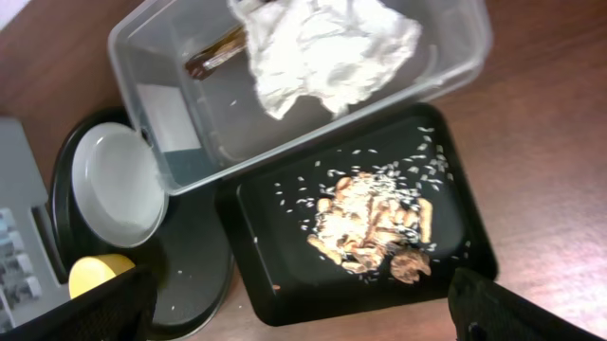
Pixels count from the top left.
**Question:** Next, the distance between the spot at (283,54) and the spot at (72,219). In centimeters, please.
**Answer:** 47.9 cm.

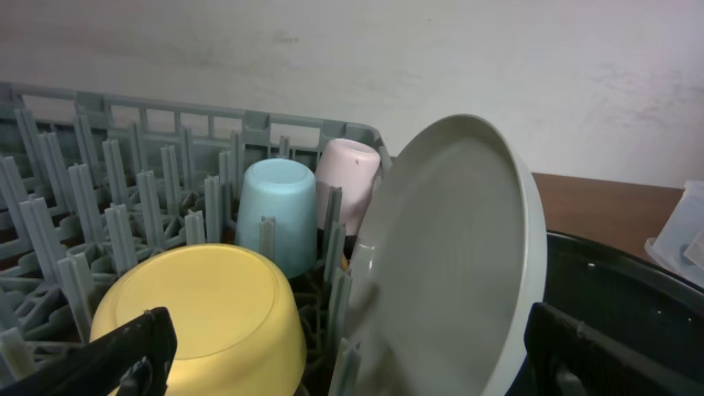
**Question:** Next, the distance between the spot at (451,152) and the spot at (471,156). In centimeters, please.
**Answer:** 2.1 cm.

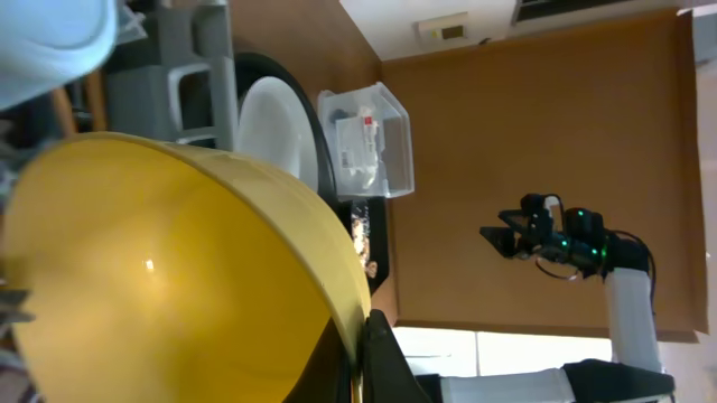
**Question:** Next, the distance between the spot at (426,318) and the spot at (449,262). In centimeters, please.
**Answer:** 19.2 cm.

